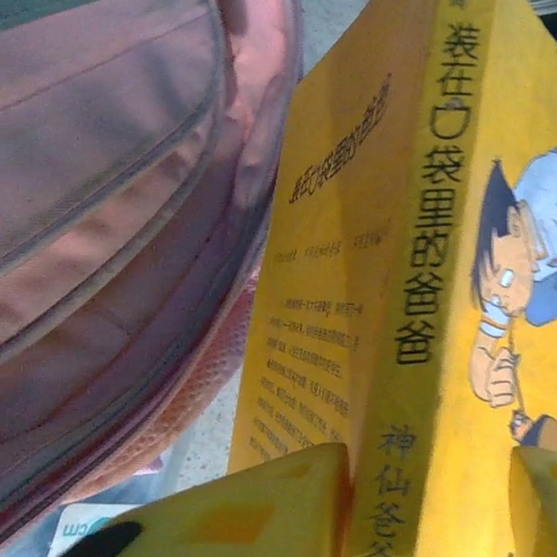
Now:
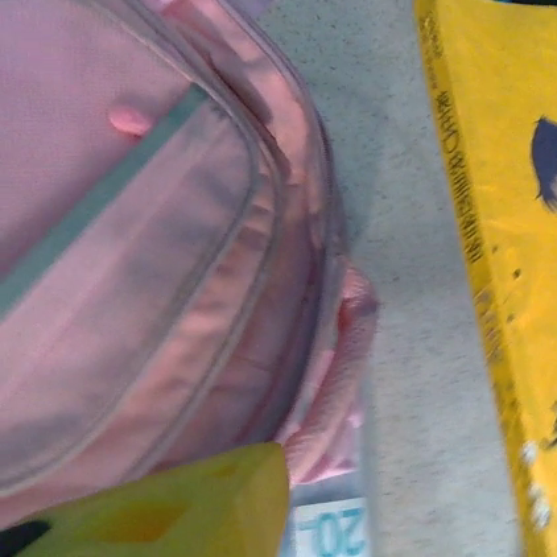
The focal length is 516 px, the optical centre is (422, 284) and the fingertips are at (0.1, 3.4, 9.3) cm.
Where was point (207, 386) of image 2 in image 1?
[45, 328]
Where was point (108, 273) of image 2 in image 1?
out of view
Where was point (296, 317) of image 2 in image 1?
[182, 274]
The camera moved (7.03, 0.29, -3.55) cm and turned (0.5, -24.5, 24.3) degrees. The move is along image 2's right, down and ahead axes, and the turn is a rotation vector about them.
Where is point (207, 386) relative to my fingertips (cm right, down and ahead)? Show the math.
In image 1: (45, 328)
Lens distortion: small
Without the rotation = (45, 328) rotated by (-0.5, 24.5, -24.3) degrees = (351, 410)
Disparity in x = 351 - 207 = 144 px
Pixels from centre = 351 - 422 = -71 px
Depth = (focal length * move right - pixels from centre * move ahead) / disparity = (516 * 7.03 - (-71) * (-3.55)) / 144 = (3627.48 - 252.05) / 144 = 3375.43 / 144 = 23.4 cm
Right of the camera = (x - centre x) * depth / focal length = (207 - 422) * 23.4 / 516 = -9.8 cm
Down from the camera = (y - centre y) * depth / focal length = (386 - 284) * 23.4 / 516 = 4.6 cm
From the fingertips = (right, down, depth) - fingertips = (-9.8, 4.6, 23.4) - (0.1, 3.4, 9.3) = (-9.9, 1.2, 14.1) cm
Would closing now pinch that exact spot? no
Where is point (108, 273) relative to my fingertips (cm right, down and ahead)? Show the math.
In image 1: out of view, so can't triangulate
Estimated depth: about 21.3 cm
Right of the camera = (x - centre x) * depth / focal length = (108 - 422) * 21.3 / 516 = -13.0 cm
Down from the camera = (y - centre y) * depth / focal length = (273 - 284) * 21.3 / 516 = -0.5 cm
From the fingertips = (right, down, depth) - fingertips = (-13.0, -0.5, 21.3) - (0.1, 3.4, 9.3) = (-13.1, -3.9, 12.0) cm
Would closing now pinch that exact spot? no
